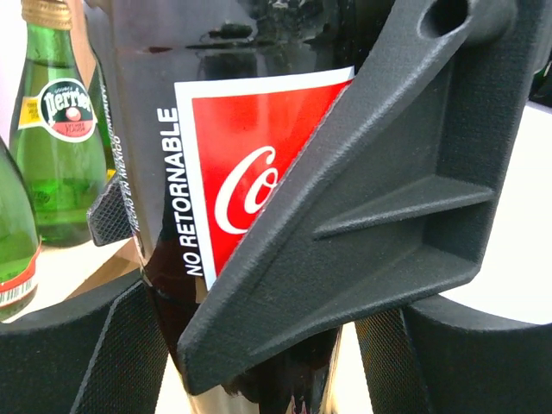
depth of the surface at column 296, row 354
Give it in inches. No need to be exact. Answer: Roughly 4 inches from the viewpoint.
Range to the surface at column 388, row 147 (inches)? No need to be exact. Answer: The camera is 3 inches from the surface at column 388, row 147.
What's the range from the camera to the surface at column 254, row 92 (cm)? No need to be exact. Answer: 6 centimetres or so.
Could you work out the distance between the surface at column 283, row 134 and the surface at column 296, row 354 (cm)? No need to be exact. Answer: My estimate is 6 centimetres.
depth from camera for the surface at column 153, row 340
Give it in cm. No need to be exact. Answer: Roughly 11 centimetres.
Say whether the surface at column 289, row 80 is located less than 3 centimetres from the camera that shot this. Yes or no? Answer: No.
